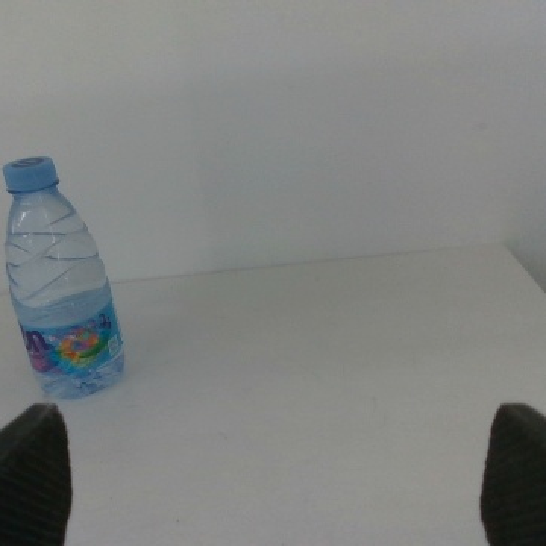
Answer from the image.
wondering how long the bottle at 61,293 is
In centimetres, please. Digits only.
16.4
To grasp the bottle at 61,293, what opening width is needed? In centimetres, please. Digits only.
6.3
I'd like the distance from the camera to the bottle at 61,293. In centimetres, please. Digits only.
44.7
